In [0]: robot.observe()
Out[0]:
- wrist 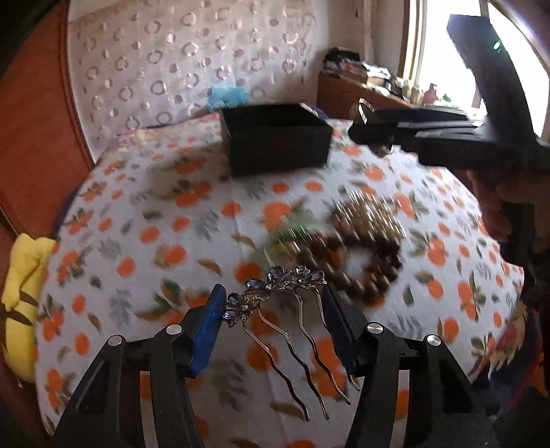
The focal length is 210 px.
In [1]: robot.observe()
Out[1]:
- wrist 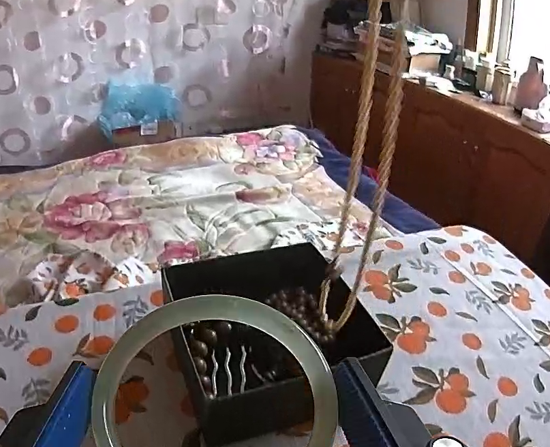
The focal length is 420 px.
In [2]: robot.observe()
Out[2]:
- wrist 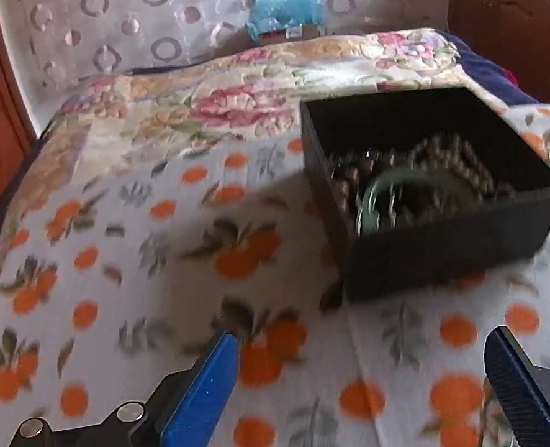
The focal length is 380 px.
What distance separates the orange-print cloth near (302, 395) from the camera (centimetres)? 16.7
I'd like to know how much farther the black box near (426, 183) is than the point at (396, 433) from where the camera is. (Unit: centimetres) 8.2
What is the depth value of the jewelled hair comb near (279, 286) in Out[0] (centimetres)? 12.3
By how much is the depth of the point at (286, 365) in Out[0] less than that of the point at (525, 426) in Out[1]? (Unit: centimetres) 14.8
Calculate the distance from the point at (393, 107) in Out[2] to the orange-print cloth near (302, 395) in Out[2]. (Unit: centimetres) 19.9
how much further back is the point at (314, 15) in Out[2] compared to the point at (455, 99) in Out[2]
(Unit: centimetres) 148.3
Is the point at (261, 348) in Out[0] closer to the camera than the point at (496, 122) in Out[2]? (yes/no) Yes
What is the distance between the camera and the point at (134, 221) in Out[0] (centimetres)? 19.6
